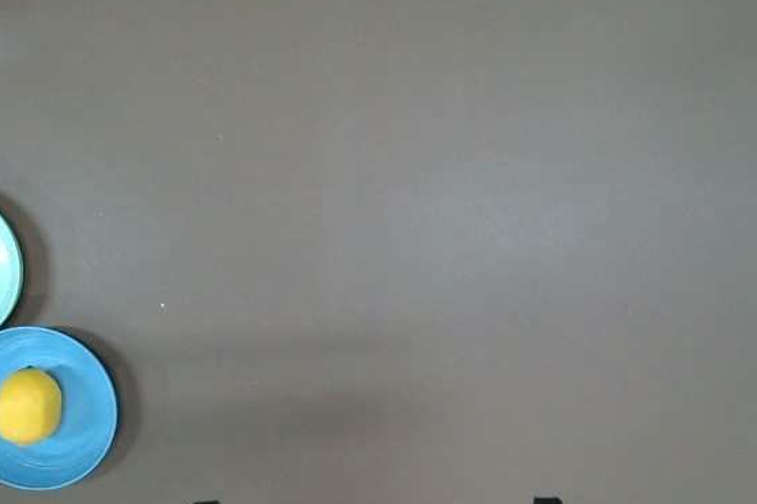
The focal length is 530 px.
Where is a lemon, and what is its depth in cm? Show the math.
Position in the image: (30, 403)
Edges: (27, 368), (27, 444)
Apparent span = 444 − 368 = 76 px
Real span ≈ 8.6 cm
Distance from the camera = focal length × real span / apparent span = 530 × 8.6 / 76 = 60.0 cm
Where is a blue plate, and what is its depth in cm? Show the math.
Position in the image: (82, 436)
Edges: (46, 328), (46, 489)
Apparent span = 489 − 328 = 161 px
Real span ≈ 19.4 cm
Distance from the camera = focal length × real span / apparent span = 530 × 19.4 / 161 = 63.9 cm
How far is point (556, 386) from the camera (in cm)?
63.1
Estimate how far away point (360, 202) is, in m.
0.613
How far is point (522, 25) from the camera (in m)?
0.593
